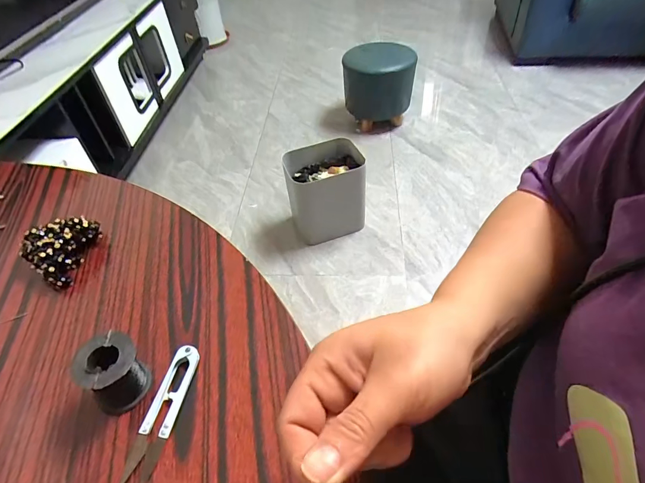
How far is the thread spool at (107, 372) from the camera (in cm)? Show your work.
Endpoints: (85, 342), (140, 401)
Physical size: about 6.1 cm
Size in pixels = sqrt((140 - 85)^2 + (401 - 342)^2) = 81 px
Focal length: about 400 px
Depth = focal length * physical size / size in pixels = 400 * 6.1 / 81 = 30.1 cm
